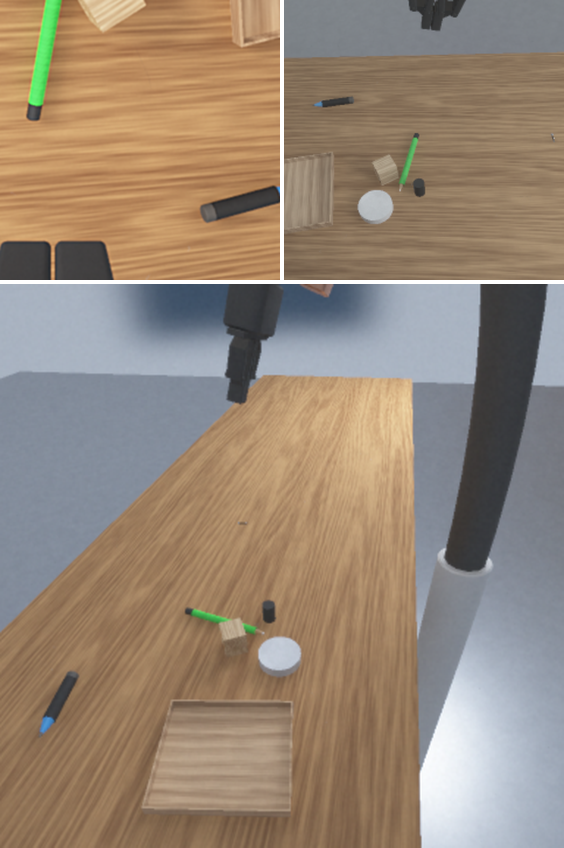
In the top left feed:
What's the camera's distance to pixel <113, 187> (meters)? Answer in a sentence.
It's 0.512 m away.

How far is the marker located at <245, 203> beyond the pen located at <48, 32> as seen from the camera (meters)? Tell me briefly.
0.120 m, approximately.

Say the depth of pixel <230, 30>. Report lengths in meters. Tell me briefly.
Close to 0.484 m.

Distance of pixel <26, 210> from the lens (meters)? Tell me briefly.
Roughly 0.494 m.

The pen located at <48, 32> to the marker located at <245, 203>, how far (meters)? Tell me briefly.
~0.236 m

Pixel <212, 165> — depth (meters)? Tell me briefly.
Looks like 0.535 m.

